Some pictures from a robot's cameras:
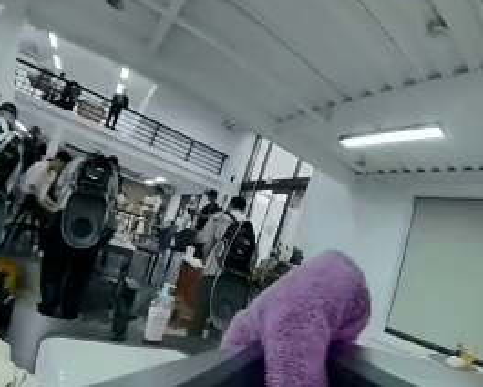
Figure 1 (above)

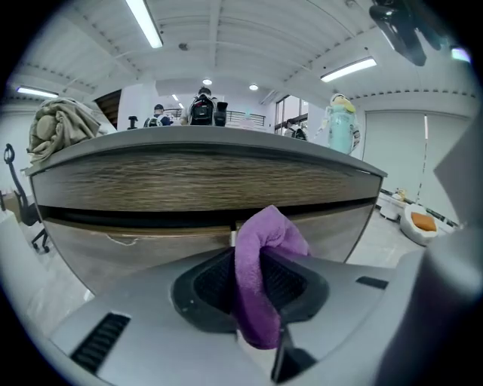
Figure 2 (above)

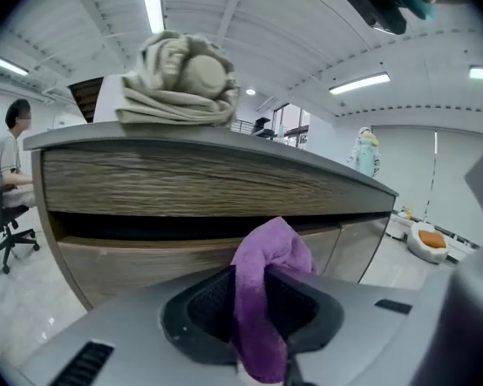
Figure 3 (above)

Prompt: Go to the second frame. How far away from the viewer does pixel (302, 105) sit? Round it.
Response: 4.4 m

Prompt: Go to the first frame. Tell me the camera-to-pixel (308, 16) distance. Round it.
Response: 1.9 m

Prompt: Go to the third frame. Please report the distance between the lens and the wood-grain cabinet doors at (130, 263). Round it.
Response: 0.1 m

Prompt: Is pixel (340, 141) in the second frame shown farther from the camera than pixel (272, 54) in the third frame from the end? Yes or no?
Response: no

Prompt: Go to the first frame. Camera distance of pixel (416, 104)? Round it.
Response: 2.1 m

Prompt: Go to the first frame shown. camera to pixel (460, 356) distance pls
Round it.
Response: 2.1 m

